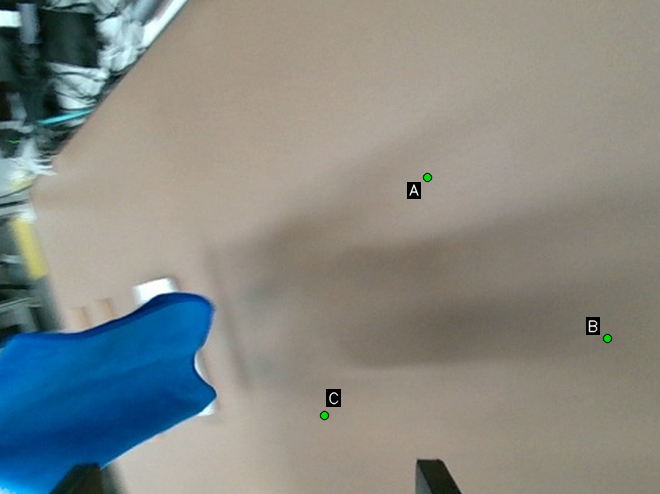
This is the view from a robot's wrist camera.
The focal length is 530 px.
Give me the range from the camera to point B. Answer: About 16.0 inches
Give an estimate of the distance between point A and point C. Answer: About 13.4 inches
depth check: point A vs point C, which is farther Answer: Point C
